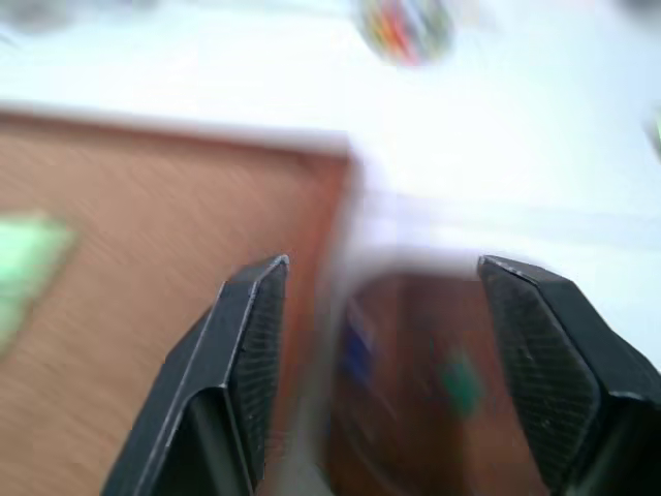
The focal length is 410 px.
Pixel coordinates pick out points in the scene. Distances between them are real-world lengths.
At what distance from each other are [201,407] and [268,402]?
0.068 feet

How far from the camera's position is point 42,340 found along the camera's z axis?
0.14 m

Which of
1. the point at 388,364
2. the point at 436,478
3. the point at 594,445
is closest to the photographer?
the point at 594,445

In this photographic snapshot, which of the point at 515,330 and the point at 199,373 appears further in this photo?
the point at 515,330

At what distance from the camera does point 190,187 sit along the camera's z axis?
188mm

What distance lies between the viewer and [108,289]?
0.508ft

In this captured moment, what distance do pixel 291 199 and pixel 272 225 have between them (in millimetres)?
16

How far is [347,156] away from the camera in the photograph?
202 millimetres

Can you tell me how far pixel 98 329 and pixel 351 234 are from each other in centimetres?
10.4

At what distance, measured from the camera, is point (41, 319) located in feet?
0.48

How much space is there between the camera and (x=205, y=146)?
0.20 m

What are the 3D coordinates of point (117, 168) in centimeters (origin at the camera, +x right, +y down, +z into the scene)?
(-10.3, -3.8, 19.7)

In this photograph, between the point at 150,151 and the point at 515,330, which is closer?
the point at 515,330

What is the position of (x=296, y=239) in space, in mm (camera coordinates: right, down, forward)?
(-12, -3, 164)

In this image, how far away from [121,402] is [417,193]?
0.475 ft

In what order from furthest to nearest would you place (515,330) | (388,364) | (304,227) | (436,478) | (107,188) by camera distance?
1. (107,188)
2. (304,227)
3. (388,364)
4. (436,478)
5. (515,330)

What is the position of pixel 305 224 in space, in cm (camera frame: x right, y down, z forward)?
(-0.9, -0.9, 16.8)

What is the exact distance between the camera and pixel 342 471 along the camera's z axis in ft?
0.38

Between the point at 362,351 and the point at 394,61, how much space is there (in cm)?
20.1

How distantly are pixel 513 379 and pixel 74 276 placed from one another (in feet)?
0.52

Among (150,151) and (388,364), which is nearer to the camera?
(388,364)

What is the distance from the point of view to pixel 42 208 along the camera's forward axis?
18.3cm

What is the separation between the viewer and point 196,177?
19.2cm
